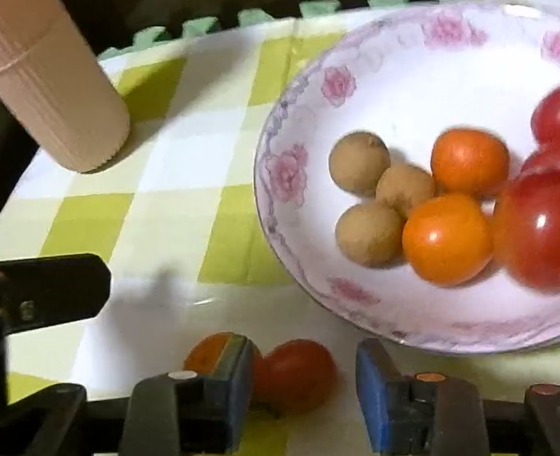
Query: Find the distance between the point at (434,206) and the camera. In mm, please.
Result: 188 mm
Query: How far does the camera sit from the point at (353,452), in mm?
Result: 183 mm
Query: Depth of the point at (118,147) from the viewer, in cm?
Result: 31.3 cm
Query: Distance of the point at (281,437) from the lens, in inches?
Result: 7.7 in
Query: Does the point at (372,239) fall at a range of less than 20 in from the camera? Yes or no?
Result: yes
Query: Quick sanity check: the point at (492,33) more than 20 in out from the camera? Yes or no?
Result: no
